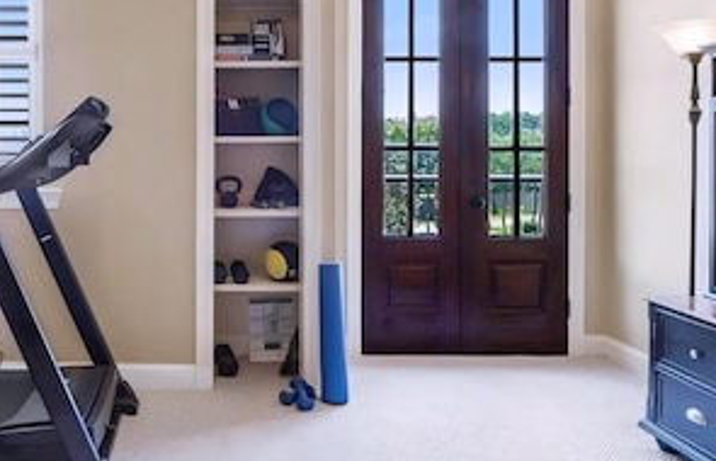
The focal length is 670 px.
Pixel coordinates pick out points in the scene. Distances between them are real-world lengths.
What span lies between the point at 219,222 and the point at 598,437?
2036 millimetres

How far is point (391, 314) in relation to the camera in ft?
14.0

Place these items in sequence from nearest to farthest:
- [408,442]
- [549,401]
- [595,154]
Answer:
[408,442] < [549,401] < [595,154]

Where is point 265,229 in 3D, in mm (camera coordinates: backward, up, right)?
(-3834, 12, -541)

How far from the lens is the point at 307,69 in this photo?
3.44 meters

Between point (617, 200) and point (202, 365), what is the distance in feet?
8.57

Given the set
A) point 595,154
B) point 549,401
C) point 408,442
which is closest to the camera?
point 408,442

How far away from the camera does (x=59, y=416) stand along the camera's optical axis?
2.29 metres

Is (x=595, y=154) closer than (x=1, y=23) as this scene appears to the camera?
No

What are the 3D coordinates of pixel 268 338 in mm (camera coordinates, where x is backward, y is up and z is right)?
(-3878, -603, -532)

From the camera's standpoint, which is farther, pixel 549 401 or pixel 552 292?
pixel 552 292

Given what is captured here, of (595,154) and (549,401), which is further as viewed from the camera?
(595,154)

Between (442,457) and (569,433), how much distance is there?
2.24 feet

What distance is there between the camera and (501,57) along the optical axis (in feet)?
14.0

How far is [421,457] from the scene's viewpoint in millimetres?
2994

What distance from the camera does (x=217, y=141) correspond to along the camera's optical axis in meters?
3.53

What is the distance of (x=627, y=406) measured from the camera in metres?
3.79

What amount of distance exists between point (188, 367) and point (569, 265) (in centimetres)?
238

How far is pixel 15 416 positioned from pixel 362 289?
7.32 feet

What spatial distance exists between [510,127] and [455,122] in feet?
1.13

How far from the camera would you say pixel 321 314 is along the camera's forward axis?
3454 mm

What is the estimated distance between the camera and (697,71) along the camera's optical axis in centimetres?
374

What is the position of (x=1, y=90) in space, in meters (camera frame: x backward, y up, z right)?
(-3.19, 0.73, -1.87)
